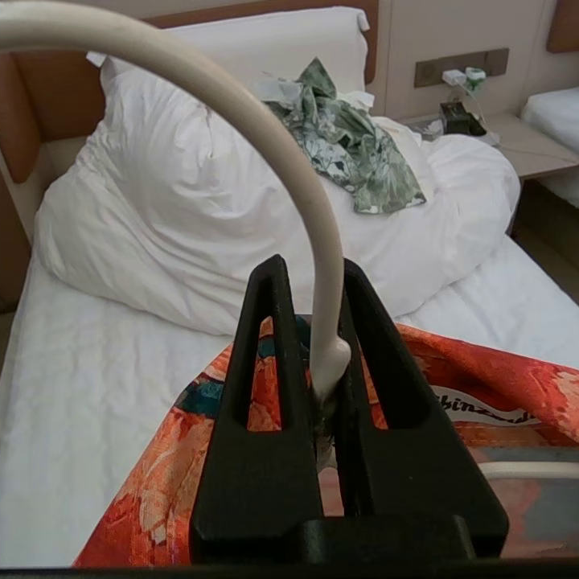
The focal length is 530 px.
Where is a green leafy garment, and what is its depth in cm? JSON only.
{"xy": [355, 145], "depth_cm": 103.2}
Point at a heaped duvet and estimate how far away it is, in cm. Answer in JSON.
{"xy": [194, 224], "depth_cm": 102.0}
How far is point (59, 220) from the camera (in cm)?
121.6
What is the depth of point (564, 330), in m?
1.015
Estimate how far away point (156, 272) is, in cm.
111.4
